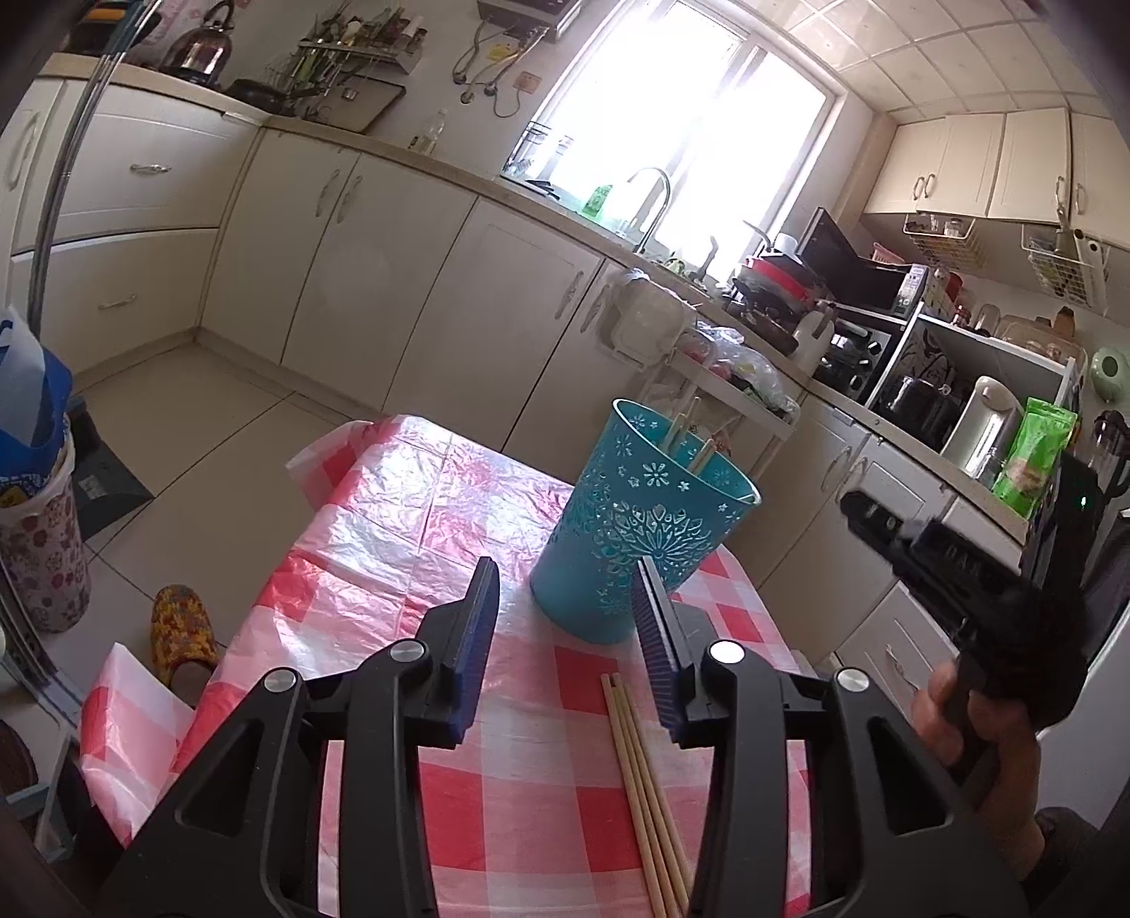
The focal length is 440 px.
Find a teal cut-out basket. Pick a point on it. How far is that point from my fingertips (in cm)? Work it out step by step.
Where the fingertips would meet: at (561, 572), depth ≈ 13.1 cm
Teal cut-out basket: at (637, 501), depth ≈ 26.9 cm
Forward = object depth - fingertip depth = 26.9 - 13.1 = 13.8 cm
Right of the fingertips ≈ 4.7 cm
Down from the fingertips ≈ -0.8 cm
Total distance = sqrt(forward^2 + right^2 + down^2) = sqrt(13.8^2 + 4.7^2 + (-0.8)^2) = 14.6 cm
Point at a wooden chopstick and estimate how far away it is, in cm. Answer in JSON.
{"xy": [653, 798], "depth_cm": 20.2}
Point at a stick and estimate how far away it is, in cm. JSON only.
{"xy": [614, 712], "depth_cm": 26.0}
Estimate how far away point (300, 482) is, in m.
0.452
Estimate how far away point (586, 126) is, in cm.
136.8
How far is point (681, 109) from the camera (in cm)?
135.3
